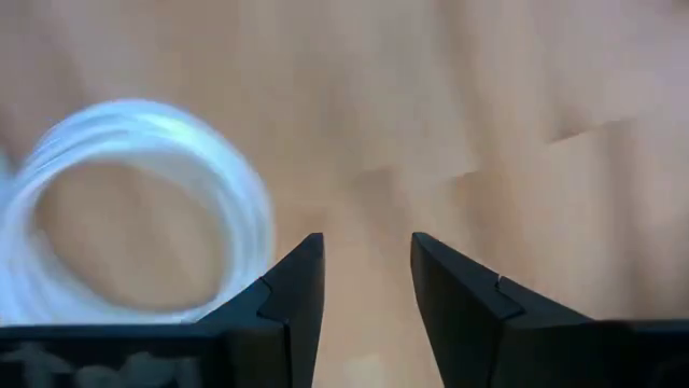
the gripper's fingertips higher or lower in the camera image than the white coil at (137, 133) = Lower.
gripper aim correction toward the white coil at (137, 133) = Left by 0.12 metres, up by 0.02 metres.
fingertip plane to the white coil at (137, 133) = 0.08 metres.
